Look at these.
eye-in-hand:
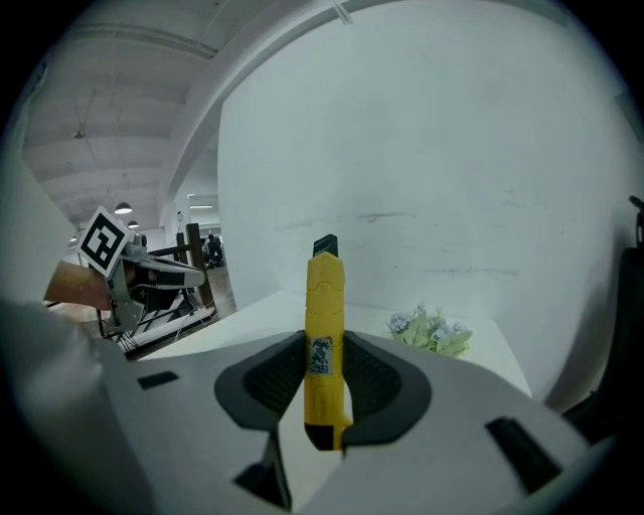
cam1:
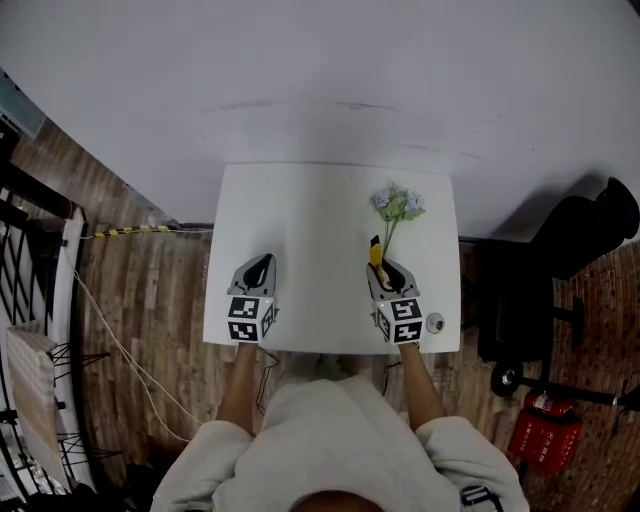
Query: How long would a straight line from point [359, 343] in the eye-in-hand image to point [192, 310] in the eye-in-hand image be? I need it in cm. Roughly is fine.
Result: 259
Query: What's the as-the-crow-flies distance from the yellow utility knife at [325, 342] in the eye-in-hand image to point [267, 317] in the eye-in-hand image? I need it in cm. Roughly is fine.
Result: 44
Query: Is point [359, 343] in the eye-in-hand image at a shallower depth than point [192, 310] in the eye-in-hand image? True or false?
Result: true
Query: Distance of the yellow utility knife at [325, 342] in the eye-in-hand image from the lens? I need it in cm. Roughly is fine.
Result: 10
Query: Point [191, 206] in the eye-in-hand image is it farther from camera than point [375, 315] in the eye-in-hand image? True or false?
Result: true
